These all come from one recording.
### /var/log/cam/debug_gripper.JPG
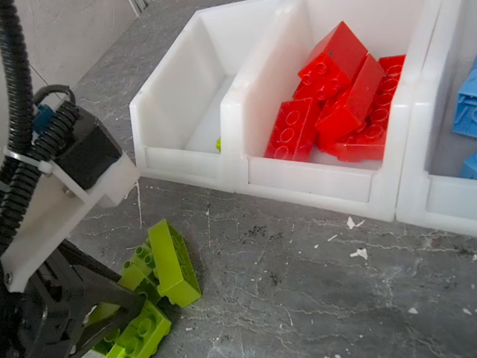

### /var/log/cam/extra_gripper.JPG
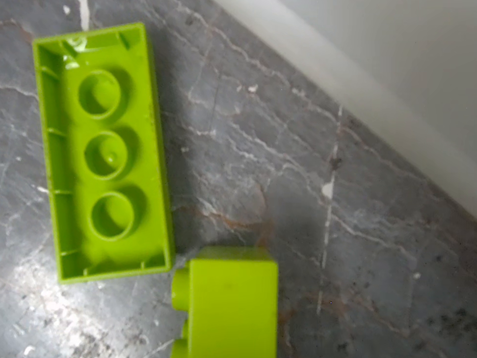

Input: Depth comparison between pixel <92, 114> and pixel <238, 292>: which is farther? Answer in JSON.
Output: {"answer": "pixel <92, 114>"}
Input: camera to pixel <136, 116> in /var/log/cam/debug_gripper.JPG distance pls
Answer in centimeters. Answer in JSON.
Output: {"answer_cm": 32.4}
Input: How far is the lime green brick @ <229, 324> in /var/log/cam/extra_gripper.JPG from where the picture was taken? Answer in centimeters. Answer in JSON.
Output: {"answer_cm": 6.9}
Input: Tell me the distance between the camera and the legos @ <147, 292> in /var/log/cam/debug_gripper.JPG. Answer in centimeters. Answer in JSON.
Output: {"answer_cm": 26.0}
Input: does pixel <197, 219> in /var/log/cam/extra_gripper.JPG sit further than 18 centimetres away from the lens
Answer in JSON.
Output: {"answer": false}
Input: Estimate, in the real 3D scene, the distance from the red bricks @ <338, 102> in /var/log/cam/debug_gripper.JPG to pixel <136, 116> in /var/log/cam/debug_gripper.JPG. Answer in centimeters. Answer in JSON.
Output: {"answer_cm": 18.7}
